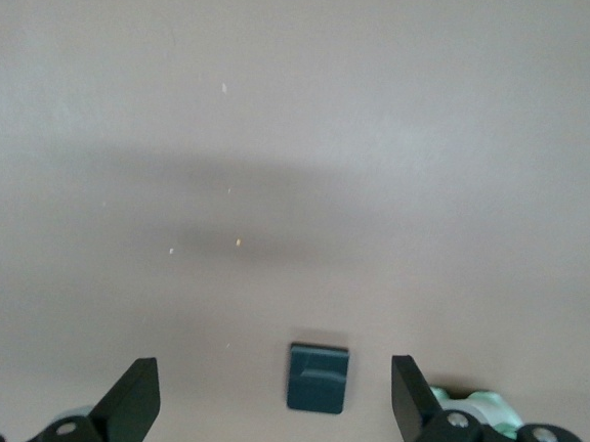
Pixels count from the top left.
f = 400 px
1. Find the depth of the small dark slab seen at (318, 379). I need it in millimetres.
about 488mm
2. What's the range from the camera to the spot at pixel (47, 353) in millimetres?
about 518mm
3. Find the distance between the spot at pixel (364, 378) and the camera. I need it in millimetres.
about 492mm
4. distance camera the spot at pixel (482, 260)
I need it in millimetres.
about 458mm
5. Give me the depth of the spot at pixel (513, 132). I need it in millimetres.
about 434mm
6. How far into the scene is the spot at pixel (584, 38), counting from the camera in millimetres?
about 413mm
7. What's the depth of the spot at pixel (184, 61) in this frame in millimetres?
about 450mm
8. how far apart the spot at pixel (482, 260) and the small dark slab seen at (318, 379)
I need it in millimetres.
about 244mm
